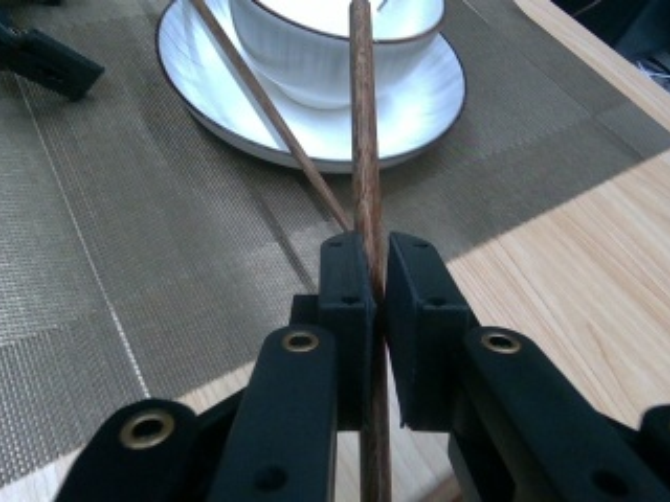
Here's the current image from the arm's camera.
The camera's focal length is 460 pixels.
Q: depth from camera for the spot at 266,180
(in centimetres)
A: 24.6 cm
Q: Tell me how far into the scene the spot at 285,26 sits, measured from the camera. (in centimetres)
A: 20.2 cm
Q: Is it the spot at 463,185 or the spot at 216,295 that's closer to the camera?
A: the spot at 216,295
